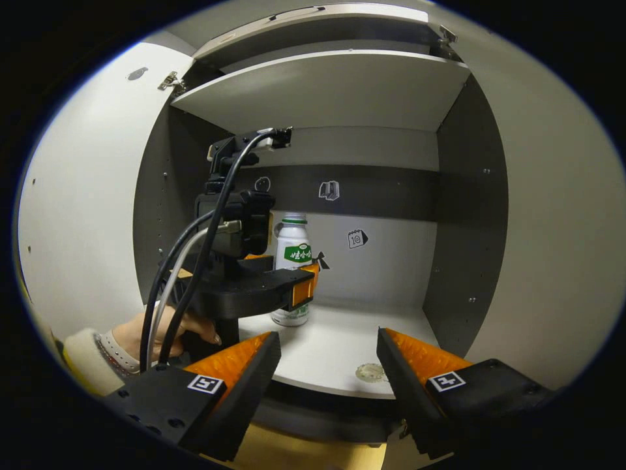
> depth of pixel (383, 156)
Options: 38.2cm | 77.0cm
38.2cm
> how far is pixel (405, 192) from pixel (286, 361) in real life
Options: 72.8cm | 38.4cm | 20.2cm
38.4cm
> Camera distance of pixel (242, 354)?
Options: 10.5cm | 4.9cm
10.5cm
> What's the range from the camera to pixel (310, 97)?
Options: 203.8cm | 56.5cm | 107.3cm | 29.8cm
29.8cm
> If I'm looking through this camera, how far away is pixel (286, 361)?
Options: 36.0cm | 21.4cm
21.4cm
